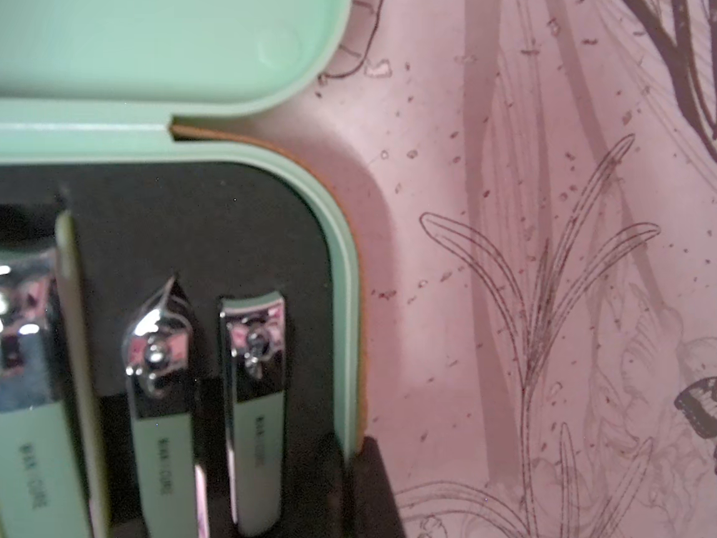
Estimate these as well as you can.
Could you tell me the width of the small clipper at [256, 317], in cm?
1.2 cm.
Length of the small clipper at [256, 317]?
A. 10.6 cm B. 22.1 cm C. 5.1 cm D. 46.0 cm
C.
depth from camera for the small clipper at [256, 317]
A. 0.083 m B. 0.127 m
A.
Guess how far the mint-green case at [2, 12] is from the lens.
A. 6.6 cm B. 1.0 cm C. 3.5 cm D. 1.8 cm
A.
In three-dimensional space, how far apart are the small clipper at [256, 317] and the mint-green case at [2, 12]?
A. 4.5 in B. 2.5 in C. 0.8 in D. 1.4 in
B.
